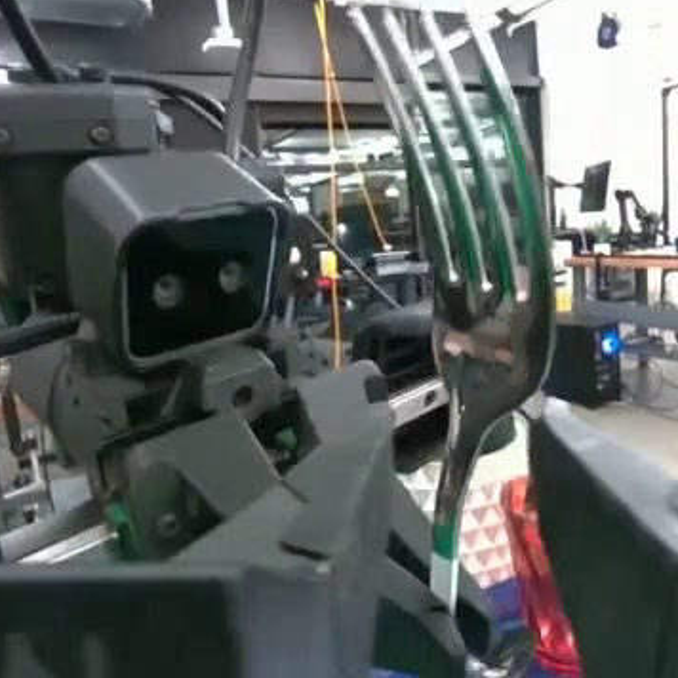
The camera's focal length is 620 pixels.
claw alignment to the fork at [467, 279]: Left: 0.2 cm; up: 2.8 cm
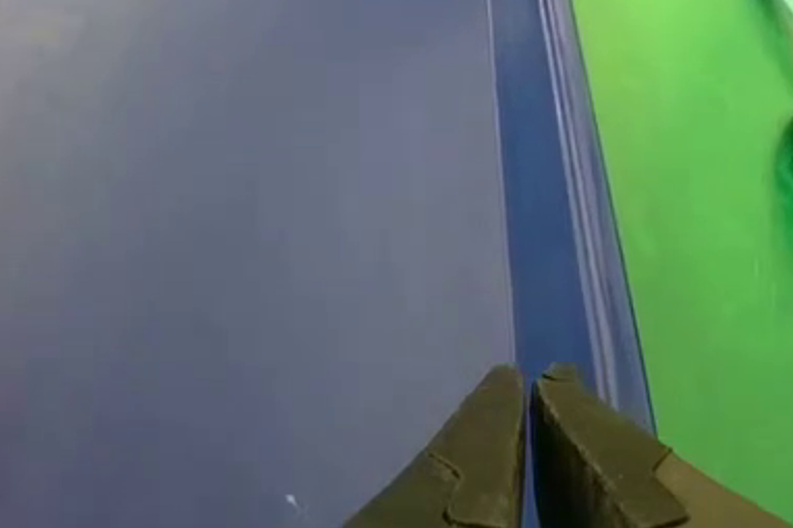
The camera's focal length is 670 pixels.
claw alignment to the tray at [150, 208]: Left: 9.1 cm; up: 1.3 cm
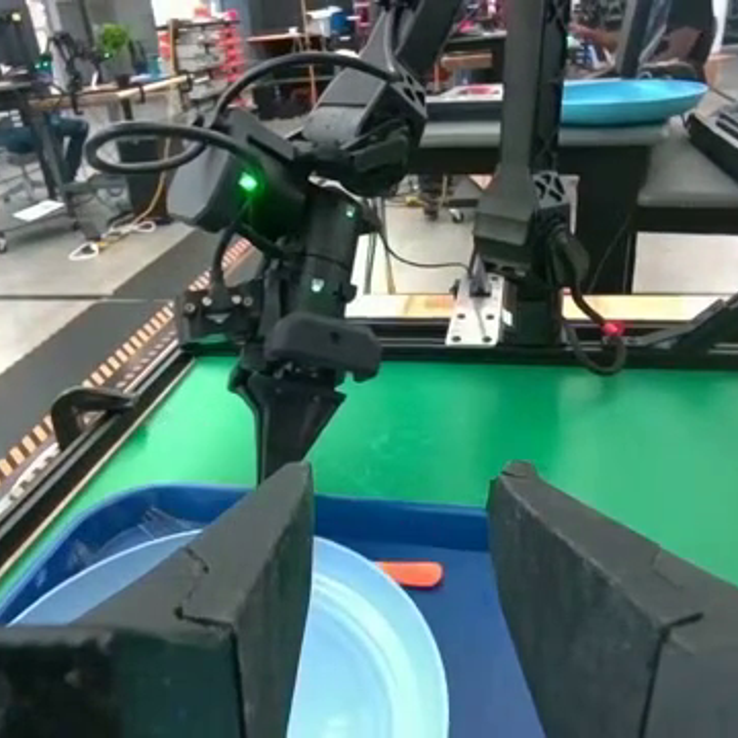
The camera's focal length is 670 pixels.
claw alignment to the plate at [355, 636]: Left: 0.2 cm; down: 20.9 cm
